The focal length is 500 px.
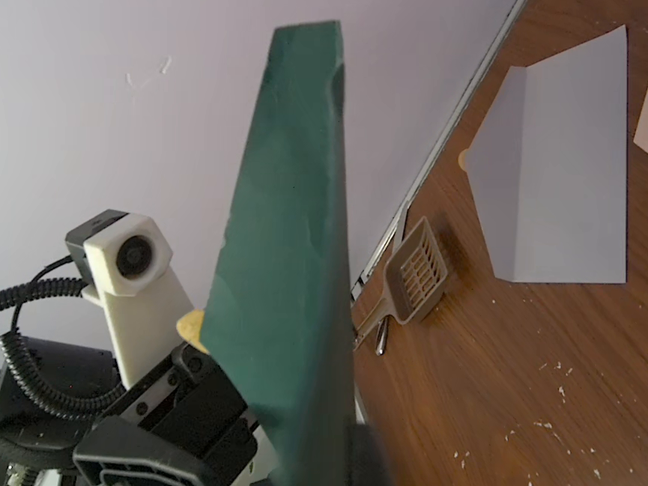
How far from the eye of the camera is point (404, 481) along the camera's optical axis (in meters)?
0.58

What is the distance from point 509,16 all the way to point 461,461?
19.17 inches

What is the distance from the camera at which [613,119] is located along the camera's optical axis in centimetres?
46.6

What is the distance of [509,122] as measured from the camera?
0.58 metres

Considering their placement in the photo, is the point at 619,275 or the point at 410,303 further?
the point at 410,303

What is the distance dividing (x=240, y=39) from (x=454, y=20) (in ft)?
0.89

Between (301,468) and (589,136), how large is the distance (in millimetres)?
501

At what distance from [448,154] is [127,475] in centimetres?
53.2

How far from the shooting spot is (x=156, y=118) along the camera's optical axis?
1.879 ft

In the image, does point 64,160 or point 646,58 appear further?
point 64,160

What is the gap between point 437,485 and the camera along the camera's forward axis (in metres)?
0.54

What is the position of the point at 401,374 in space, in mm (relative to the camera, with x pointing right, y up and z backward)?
(92, -140, -629)

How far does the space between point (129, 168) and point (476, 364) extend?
439 millimetres

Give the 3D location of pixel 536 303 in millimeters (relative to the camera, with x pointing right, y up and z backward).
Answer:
(200, -50, -495)

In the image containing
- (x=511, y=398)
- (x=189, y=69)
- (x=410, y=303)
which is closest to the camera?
(x=511, y=398)

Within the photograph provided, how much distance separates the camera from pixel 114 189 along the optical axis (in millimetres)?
606

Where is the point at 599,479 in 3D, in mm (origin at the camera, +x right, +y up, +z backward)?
(207, -162, -413)

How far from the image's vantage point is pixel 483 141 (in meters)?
0.61

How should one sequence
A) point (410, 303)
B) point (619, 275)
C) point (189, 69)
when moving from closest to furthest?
1. point (619, 275)
2. point (189, 69)
3. point (410, 303)

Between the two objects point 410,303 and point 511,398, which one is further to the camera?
point 410,303

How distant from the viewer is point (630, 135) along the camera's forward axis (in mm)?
448

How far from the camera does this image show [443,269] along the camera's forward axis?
59.7cm

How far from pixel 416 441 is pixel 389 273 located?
0.609 ft
